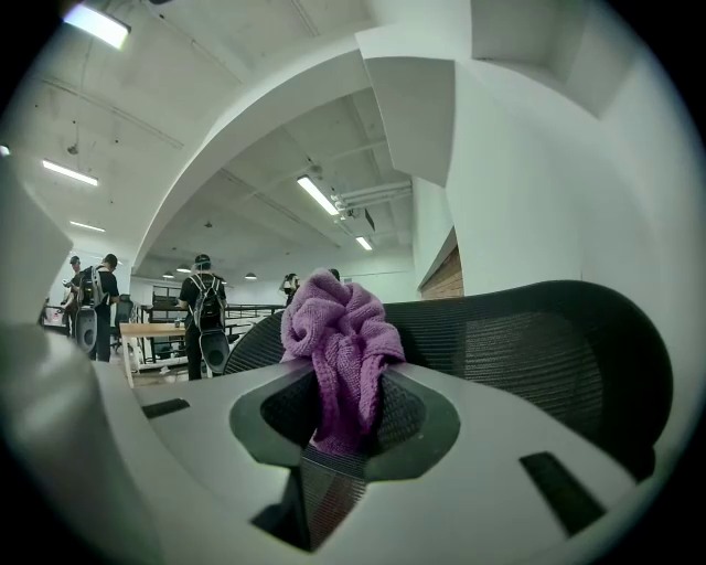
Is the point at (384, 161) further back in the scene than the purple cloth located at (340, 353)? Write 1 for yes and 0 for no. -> 1
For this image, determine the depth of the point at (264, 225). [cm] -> 415.1 centimetres from the camera.
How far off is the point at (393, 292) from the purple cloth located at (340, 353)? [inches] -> 204.4 inches
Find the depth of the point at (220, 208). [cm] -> 318.1 centimetres, roughly.
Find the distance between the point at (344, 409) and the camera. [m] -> I'd estimate 0.087 metres.
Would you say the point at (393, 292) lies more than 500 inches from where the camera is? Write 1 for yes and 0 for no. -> 0
